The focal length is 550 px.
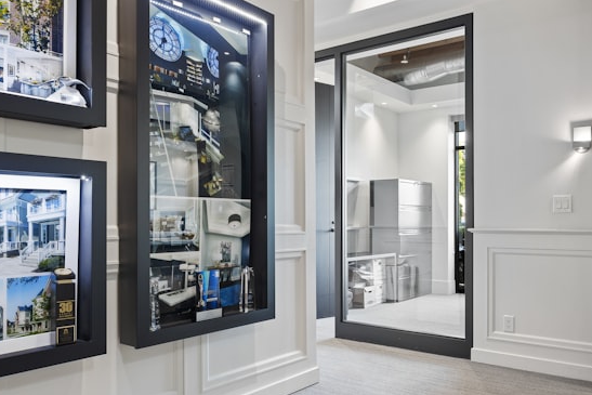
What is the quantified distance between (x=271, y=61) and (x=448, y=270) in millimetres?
2296

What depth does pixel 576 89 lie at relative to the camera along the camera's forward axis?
3666 mm

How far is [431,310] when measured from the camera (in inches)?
171

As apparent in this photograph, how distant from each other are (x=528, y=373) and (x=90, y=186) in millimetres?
3102

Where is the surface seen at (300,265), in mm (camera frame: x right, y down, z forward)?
(32, 435, 3410)

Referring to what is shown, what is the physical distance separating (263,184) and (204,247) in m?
0.51

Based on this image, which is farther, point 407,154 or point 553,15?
point 407,154

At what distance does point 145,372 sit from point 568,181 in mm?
2951

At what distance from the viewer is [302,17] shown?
355 cm

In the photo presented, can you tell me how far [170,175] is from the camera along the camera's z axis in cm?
256

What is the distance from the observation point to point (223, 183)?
2.84 metres

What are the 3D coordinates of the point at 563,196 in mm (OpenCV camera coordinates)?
(1831, -3, 3666)

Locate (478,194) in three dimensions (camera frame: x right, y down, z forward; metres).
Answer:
(1.38, -0.02, 4.07)

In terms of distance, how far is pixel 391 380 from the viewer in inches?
138

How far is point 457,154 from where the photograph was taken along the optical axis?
14.1ft

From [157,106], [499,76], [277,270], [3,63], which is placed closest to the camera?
[3,63]

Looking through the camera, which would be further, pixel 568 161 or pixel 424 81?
pixel 424 81

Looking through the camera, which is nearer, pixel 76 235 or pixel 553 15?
pixel 76 235

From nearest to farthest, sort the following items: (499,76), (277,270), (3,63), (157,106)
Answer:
(3,63), (157,106), (277,270), (499,76)

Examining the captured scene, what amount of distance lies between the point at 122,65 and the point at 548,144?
2.84 meters

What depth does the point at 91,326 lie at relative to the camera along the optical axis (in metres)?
2.15

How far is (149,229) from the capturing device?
7.83 feet

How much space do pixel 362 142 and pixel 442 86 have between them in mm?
828
